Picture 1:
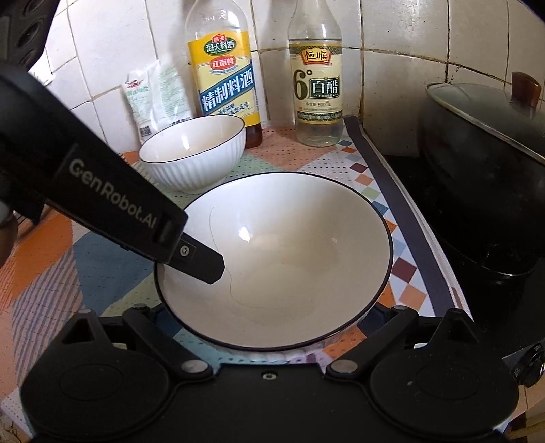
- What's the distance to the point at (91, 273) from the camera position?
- About 19.8 centimetres
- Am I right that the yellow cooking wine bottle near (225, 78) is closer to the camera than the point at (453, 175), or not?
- No
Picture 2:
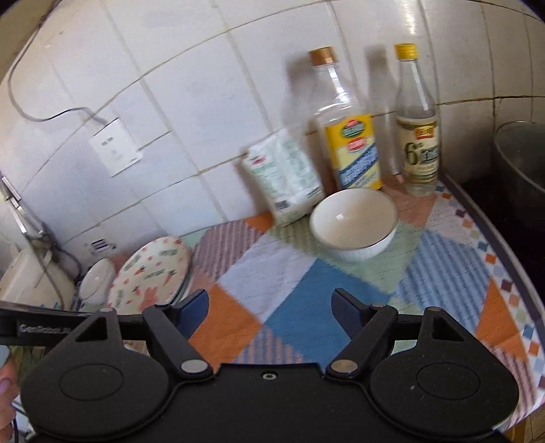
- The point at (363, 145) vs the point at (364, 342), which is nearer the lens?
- The point at (364, 342)
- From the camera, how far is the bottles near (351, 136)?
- About 31.2 centimetres
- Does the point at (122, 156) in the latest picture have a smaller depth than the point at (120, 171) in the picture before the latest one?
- No
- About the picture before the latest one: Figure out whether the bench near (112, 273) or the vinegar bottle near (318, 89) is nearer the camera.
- The bench
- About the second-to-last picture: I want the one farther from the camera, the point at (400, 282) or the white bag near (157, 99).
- The white bag near (157, 99)
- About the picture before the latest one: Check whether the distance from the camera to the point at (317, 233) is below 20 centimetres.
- Yes
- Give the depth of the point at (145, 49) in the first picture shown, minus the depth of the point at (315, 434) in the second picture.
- 23.7 centimetres
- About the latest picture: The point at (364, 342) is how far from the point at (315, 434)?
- About 3.5 centimetres
